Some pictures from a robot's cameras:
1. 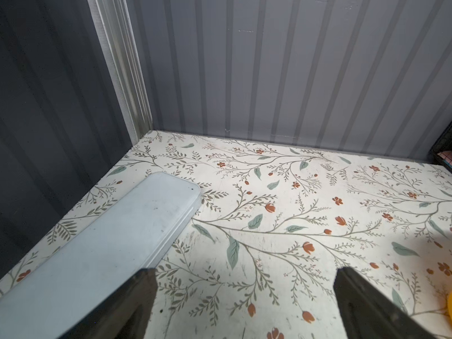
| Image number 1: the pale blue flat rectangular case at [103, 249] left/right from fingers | Left 14.3 cm. |
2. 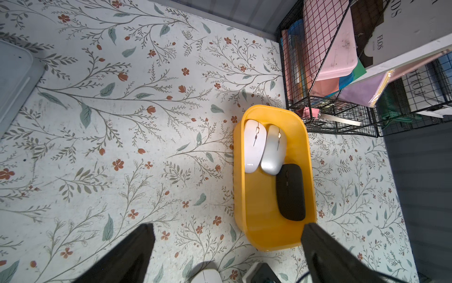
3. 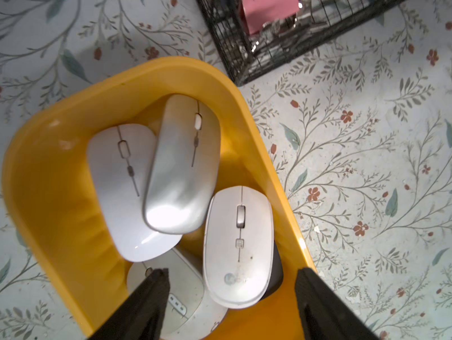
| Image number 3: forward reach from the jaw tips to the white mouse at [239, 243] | 4.9 cm. |
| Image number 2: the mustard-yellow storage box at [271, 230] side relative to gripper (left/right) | Right. |
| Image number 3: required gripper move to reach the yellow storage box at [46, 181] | Left 13.5 cm, up 1.7 cm, forward 5.9 cm. |
